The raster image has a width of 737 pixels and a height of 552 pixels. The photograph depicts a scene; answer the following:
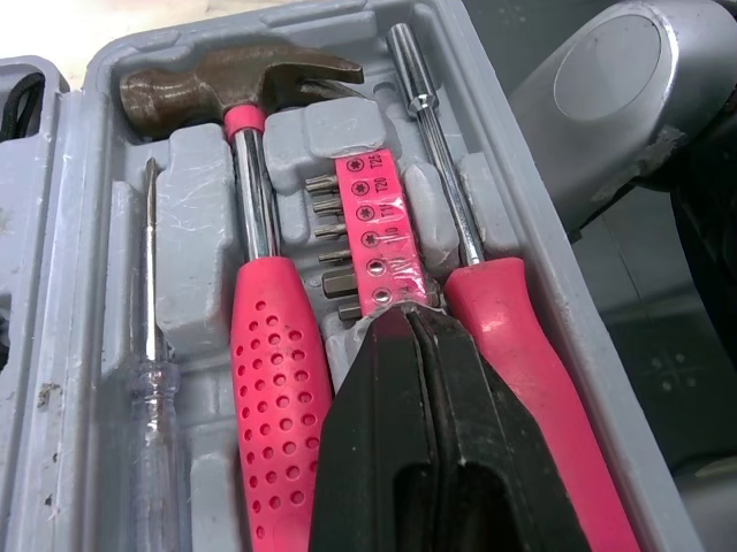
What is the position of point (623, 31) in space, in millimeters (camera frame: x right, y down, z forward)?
(133, -130, 235)

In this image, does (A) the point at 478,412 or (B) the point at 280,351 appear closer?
(A) the point at 478,412

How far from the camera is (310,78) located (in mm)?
141

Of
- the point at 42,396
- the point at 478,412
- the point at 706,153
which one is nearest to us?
the point at 478,412

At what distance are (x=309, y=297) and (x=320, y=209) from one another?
0.078 ft

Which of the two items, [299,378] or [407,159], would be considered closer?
[299,378]

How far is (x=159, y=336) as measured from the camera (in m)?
0.110

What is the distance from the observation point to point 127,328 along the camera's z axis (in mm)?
108

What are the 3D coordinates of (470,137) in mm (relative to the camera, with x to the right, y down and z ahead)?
(30, -41, 132)

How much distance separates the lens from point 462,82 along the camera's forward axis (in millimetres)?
136

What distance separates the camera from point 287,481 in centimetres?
9.2

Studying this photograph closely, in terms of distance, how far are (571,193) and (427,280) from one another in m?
0.201

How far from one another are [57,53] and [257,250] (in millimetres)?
128

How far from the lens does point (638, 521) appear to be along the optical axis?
0.088 metres

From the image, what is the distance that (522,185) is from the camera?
0.390 ft

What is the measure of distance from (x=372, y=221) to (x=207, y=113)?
66 mm

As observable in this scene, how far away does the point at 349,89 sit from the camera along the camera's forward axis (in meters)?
0.142

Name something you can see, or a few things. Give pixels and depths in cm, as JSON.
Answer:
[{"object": "pink bit strip", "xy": [374, 236], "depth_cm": 11.4}, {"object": "pink-handled screwdriver", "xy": [518, 334], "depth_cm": 10.1}, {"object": "hammer", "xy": [248, 93], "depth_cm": 13.4}]
